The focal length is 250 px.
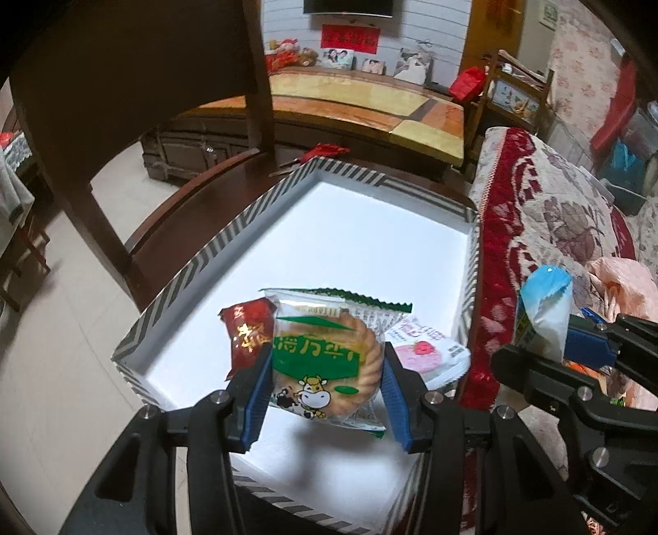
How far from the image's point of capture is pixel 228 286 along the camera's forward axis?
22.1 cm

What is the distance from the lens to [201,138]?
74.3cm

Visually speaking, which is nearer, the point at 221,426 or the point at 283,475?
the point at 221,426

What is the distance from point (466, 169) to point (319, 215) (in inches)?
53.77

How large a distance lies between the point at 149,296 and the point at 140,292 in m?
0.016

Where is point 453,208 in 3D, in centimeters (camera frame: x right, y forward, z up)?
(15.4, 26.6, 9.0)

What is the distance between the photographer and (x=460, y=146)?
464 millimetres

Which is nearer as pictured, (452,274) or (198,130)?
(452,274)

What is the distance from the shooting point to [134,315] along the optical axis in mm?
673

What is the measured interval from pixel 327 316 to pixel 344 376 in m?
0.026

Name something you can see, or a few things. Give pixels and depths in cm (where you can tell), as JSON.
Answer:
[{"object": "pink-and-white packet", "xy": [424, 349], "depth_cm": 14.9}, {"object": "red candy packet", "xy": [246, 333], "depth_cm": 16.4}, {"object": "long wooden table", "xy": [362, 103], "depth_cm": 59.0}, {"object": "white tray", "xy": [197, 267], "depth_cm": 20.0}, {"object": "green-and-clear cookie packet", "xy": [327, 358]}]

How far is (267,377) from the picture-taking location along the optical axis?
9.4 centimetres

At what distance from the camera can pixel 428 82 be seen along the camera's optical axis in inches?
49.71

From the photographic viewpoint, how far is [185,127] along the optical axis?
73.7cm

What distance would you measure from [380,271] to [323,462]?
0.570 feet

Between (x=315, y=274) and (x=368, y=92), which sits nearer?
(x=315, y=274)

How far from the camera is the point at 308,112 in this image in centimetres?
50.3

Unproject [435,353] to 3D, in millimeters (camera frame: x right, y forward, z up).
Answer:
(70, 146, -44)
